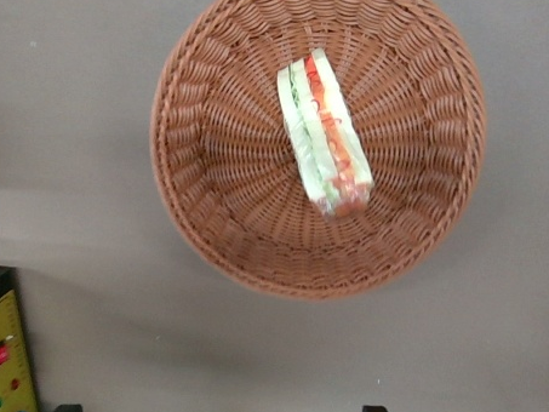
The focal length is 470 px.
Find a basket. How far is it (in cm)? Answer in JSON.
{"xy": [224, 161], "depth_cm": 47.0}
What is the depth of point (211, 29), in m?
0.384
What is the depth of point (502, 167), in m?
0.455
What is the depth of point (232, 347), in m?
0.572
